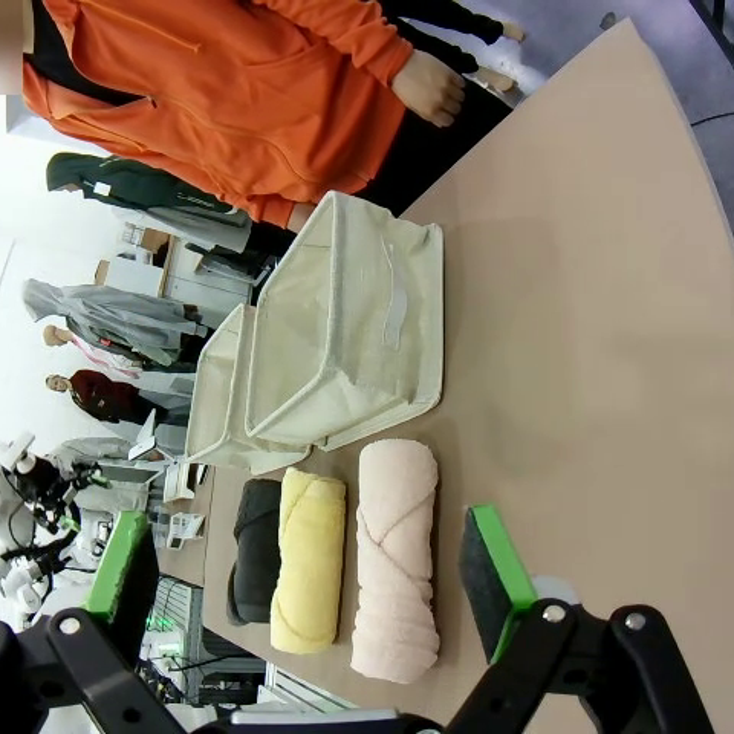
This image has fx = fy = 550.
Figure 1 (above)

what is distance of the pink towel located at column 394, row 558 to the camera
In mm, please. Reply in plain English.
Looking through the camera, the pink towel located at column 394, row 558 is about 459 millimeters away.
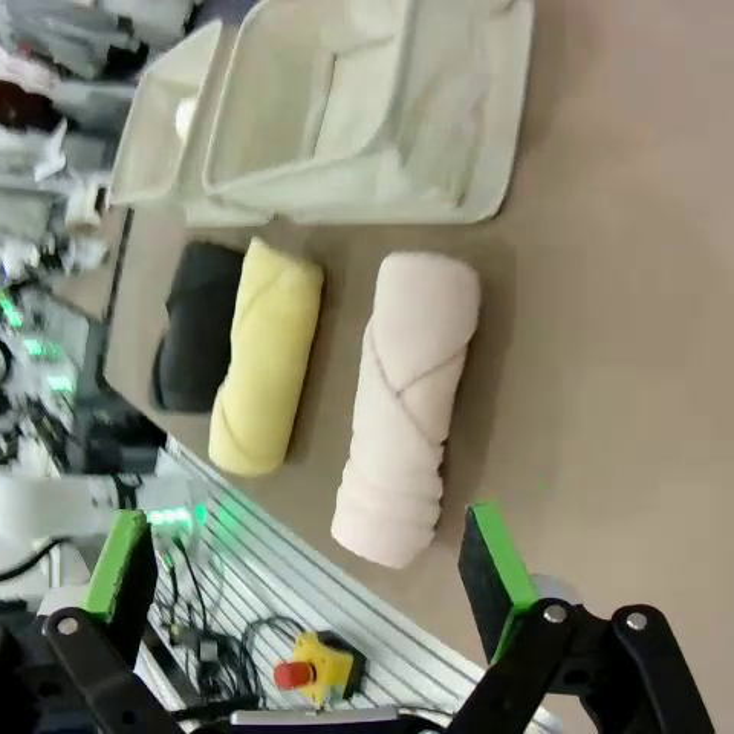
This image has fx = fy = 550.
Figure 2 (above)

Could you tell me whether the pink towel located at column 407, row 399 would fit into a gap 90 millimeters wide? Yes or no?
yes
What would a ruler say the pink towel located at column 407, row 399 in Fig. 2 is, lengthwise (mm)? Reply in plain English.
Along its longest axis, the pink towel located at column 407, row 399 in Fig. 2 measures 215 millimeters.
